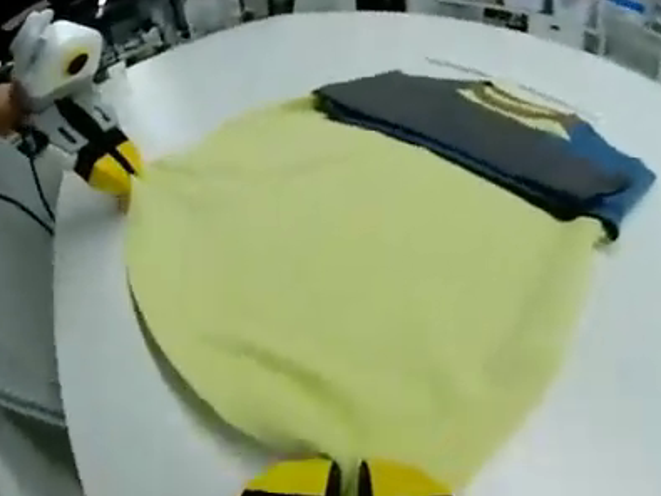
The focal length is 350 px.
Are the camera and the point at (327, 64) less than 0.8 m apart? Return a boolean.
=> True
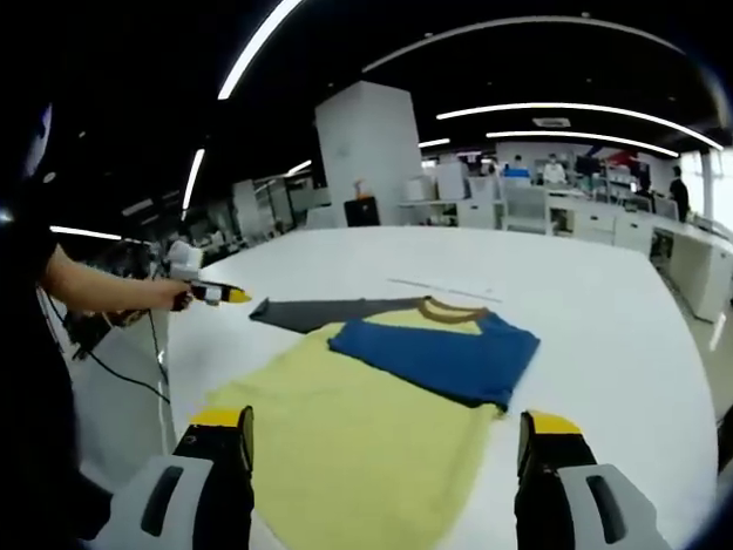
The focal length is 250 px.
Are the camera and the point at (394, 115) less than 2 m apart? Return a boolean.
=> False
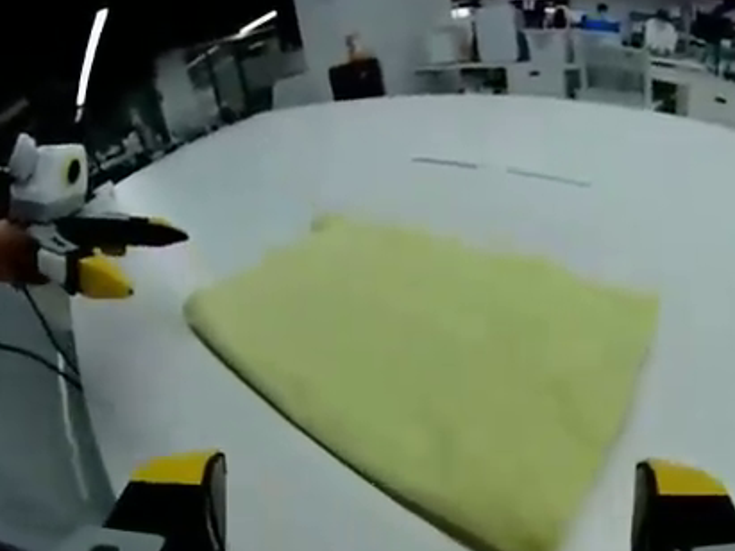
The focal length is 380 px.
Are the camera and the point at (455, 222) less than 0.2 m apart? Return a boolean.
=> False
